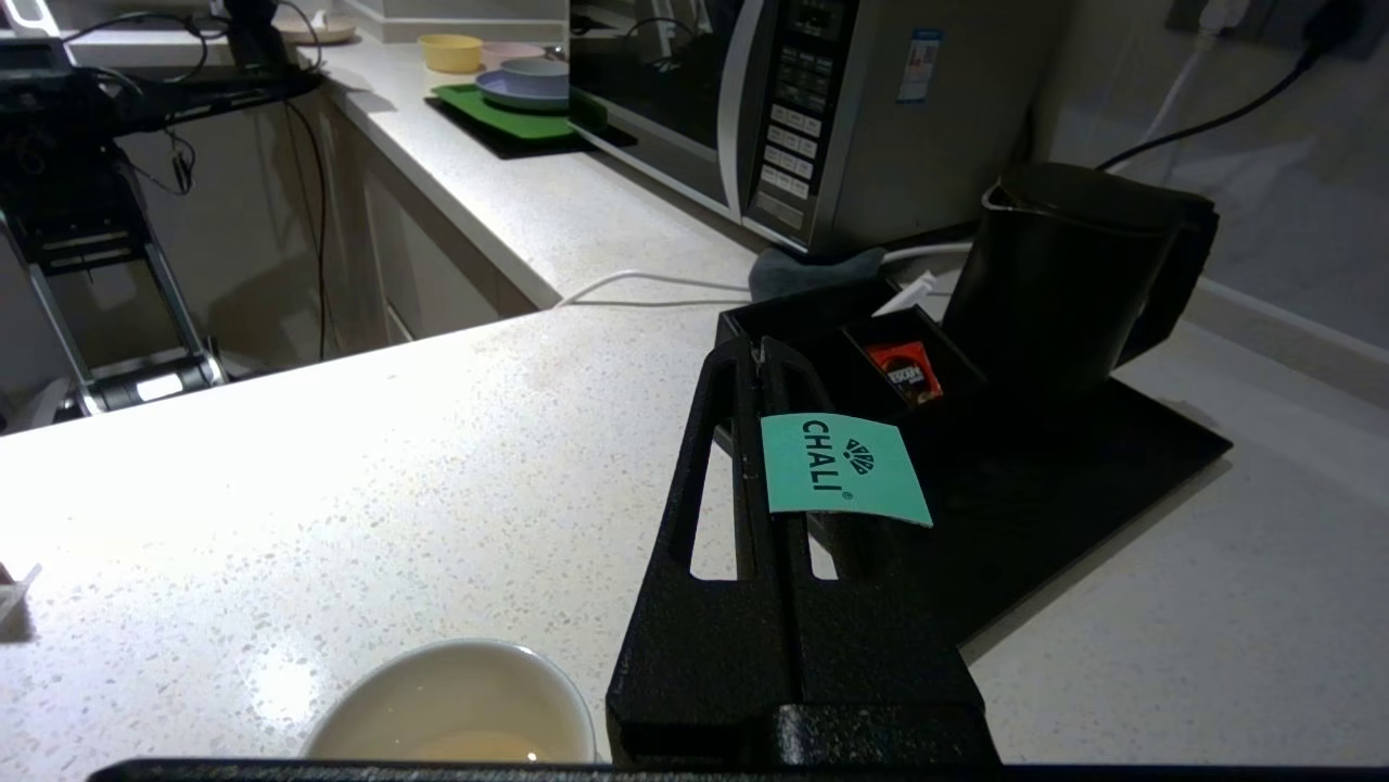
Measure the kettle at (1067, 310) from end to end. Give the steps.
Real size ≈ 16.2 cm
Endpoints: (1038, 402), (1112, 176)
Size in pixels = √((1112 - 1038)² + (402 - 176)²) = 238 px
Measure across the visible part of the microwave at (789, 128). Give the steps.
Real size ≈ 53.8 cm
Endpoints: (575, 128), (1020, 128)
Size in pixels = 1020 - 575 = 445 px
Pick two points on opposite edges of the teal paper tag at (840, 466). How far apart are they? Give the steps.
Real size ≈ 2.0 cm
Endpoints: (764, 459), (915, 474)
Size in pixels = √((915 - 764)² + (474 - 459)²) = 152 px
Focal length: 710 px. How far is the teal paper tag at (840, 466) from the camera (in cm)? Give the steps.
Depth = focal length × real size / size in pixels = 710 × 2.0 / 152 = 9.3 cm
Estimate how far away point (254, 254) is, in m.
1.450
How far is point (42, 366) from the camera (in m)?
1.213
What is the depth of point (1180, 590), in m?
0.437
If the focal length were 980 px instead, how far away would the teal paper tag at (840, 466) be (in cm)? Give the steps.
Depth = focal length × real size / size in pixels = 980 × 2.0 / 152 = 12.9 cm
